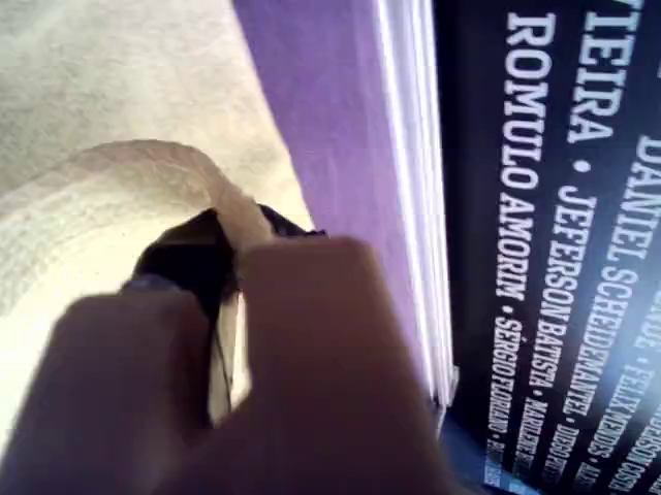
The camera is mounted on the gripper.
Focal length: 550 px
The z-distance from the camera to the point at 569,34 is 327 millimeters.
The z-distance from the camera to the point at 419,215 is 415 millimeters.
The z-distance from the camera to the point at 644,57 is 319 millimeters.
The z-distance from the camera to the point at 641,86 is 333 millimeters.
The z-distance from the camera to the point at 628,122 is 355 millimeters.
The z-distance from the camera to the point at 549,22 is 326 millimeters.
